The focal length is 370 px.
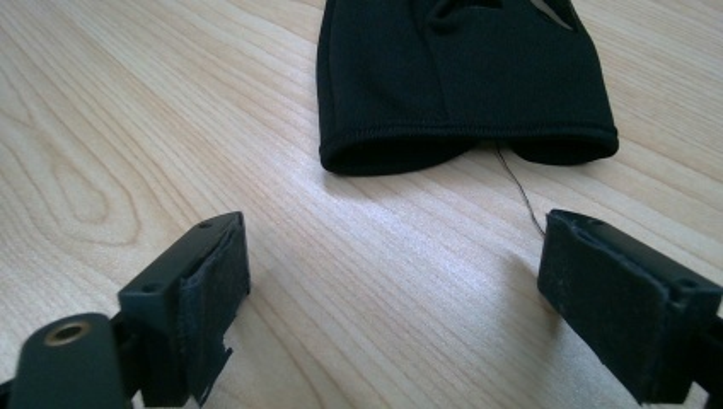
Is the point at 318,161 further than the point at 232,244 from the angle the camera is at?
Yes

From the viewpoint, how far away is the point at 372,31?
12.9 centimetres

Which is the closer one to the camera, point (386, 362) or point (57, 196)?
point (386, 362)

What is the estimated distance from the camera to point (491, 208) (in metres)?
0.113

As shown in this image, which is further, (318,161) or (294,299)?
(318,161)

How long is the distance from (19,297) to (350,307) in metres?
0.088

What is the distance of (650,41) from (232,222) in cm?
17.7

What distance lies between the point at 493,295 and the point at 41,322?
119 millimetres

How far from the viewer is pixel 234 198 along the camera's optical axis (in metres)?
0.115

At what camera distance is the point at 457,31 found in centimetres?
12.7

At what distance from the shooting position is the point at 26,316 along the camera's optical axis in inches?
3.77

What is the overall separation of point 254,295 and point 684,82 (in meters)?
0.171

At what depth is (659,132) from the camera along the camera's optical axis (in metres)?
0.128

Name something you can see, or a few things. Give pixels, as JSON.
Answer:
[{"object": "loose thread", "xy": [522, 193]}]

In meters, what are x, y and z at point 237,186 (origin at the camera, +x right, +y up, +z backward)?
(-0.039, 0.006, -0.117)

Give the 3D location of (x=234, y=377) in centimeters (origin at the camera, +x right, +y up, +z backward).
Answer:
(-3.1, -4.2, -9.0)

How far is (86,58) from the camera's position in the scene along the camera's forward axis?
5.73 inches

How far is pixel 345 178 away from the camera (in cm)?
11.9
